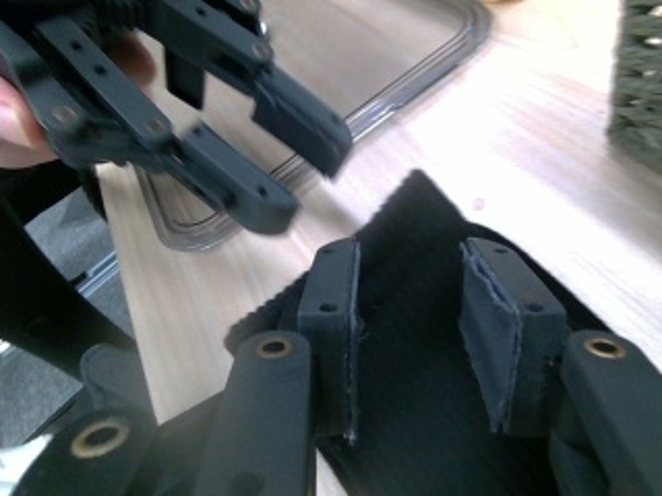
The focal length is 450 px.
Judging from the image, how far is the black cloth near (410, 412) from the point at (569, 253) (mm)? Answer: The black cloth near (410, 412) and the point at (569, 253) are 79 millimeters apart.
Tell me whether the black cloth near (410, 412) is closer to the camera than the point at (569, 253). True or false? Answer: true
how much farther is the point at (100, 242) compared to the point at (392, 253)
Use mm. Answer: The front-to-back separation from the point at (392, 253) back to the point at (100, 242) is 1253 millimeters.
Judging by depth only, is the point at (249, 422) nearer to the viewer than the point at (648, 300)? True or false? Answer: true
